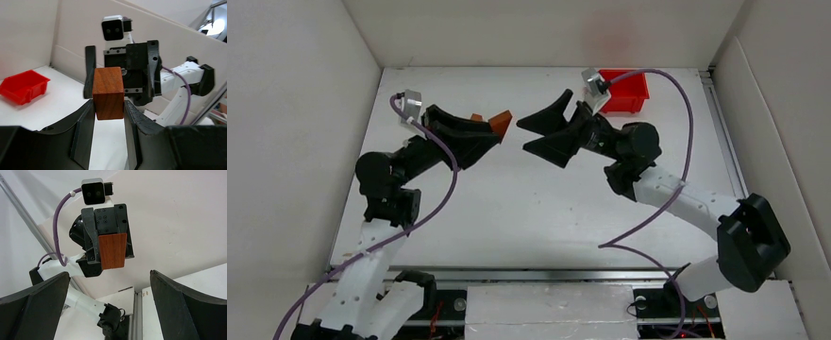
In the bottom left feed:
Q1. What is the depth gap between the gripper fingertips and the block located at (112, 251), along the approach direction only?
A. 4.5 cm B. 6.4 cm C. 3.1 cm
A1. C.

